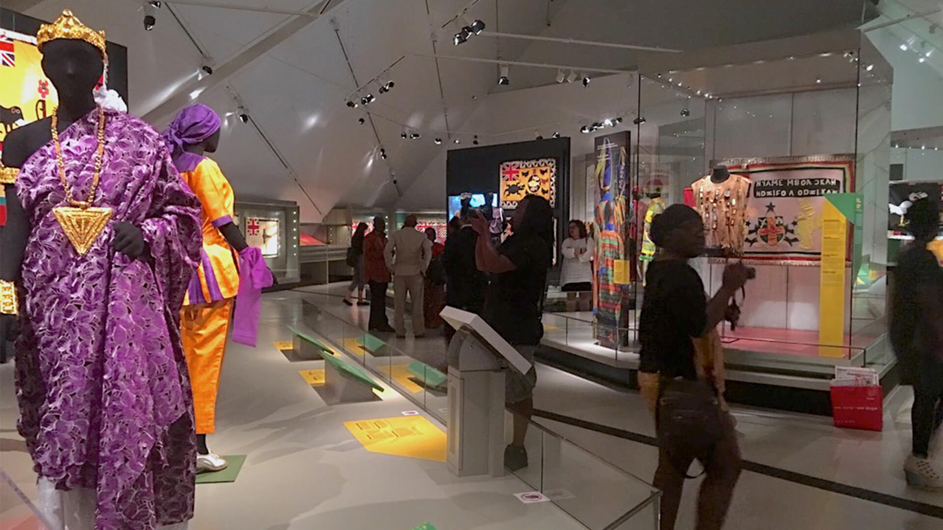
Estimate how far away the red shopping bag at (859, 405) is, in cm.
421.9
